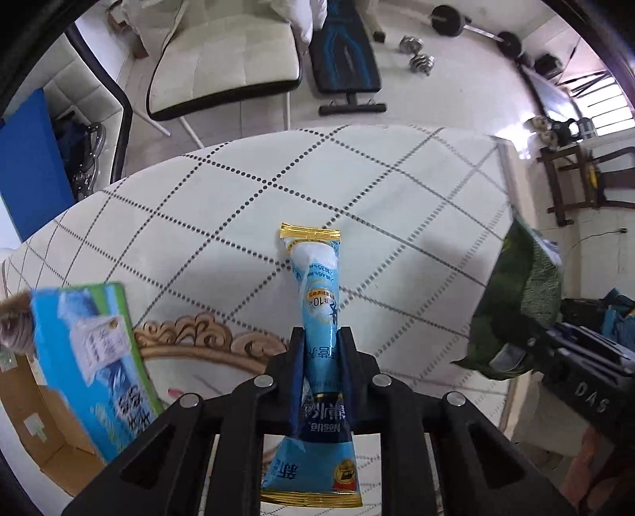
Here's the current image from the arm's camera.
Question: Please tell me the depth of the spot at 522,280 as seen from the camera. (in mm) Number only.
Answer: 103

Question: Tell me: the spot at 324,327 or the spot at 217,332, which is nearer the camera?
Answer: spot at 324,327

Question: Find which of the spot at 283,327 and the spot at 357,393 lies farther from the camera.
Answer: spot at 283,327

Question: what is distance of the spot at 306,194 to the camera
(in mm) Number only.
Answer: 186

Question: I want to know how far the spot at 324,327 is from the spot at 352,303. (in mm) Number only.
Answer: 92

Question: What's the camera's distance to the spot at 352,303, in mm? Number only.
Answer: 195

